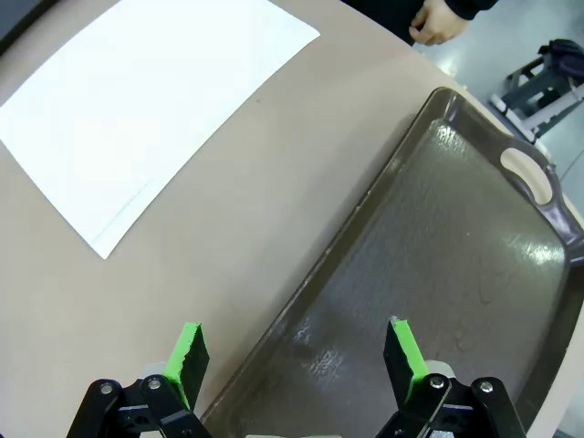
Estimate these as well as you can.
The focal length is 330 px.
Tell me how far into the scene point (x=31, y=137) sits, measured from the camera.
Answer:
approx. 23.7 cm
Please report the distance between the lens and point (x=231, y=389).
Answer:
approx. 20.4 cm
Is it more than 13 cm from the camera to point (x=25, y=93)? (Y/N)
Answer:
Y
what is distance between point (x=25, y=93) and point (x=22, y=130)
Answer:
approx. 4.8 cm
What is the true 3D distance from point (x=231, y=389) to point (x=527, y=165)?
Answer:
approx. 37.3 cm
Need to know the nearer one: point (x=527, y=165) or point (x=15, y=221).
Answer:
point (x=15, y=221)
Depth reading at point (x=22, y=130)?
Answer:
approx. 23.6 cm
